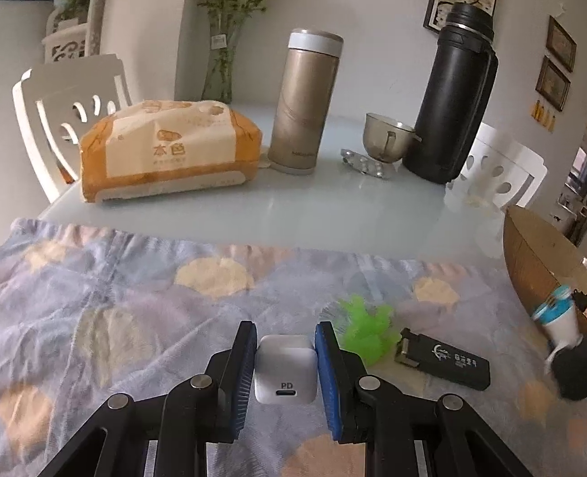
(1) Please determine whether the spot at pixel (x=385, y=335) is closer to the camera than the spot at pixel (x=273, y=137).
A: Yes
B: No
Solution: A
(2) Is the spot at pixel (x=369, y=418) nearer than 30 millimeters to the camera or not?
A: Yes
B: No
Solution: B
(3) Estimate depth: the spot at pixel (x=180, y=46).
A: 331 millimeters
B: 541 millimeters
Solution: B
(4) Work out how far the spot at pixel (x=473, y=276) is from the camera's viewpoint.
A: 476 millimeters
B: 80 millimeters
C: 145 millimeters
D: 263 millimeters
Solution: D
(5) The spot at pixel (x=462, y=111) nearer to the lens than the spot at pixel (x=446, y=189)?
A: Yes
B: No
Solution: A
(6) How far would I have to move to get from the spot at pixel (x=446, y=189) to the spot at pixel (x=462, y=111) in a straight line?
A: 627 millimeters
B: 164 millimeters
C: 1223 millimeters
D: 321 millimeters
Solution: B
